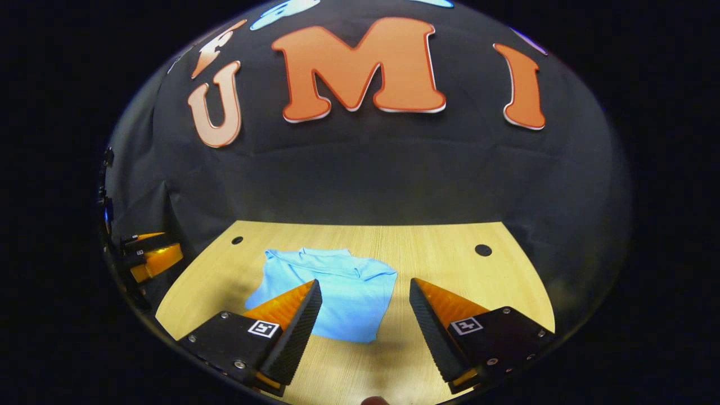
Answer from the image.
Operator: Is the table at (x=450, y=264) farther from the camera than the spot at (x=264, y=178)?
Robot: no
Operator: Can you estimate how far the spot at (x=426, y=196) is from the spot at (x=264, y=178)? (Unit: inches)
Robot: 17.8 in
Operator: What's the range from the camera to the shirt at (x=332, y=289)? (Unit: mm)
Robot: 329 mm
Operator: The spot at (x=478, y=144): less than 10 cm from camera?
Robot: no
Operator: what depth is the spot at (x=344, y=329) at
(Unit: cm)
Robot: 24.4 cm
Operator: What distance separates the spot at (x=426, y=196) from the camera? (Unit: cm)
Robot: 43.6 cm
